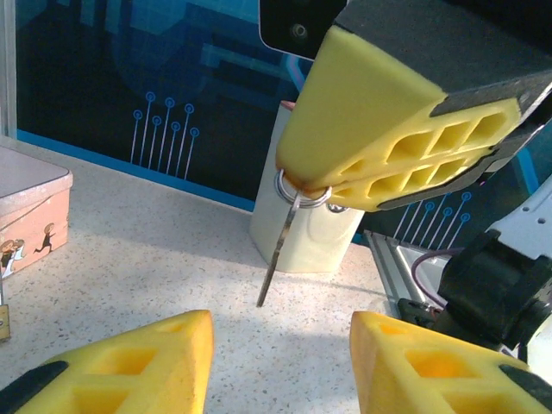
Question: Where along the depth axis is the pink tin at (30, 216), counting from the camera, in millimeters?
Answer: That's 307 millimeters.

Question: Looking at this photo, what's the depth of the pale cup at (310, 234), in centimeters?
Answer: I'd estimate 43.1 centimeters.

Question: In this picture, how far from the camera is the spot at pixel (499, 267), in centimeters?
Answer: 30.4 centimeters from the camera.

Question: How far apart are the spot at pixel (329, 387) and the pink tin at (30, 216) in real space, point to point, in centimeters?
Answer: Roughly 31.6 centimeters in a straight line.

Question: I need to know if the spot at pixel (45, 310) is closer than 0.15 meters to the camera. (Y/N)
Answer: N.

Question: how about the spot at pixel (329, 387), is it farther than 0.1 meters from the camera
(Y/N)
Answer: Y.

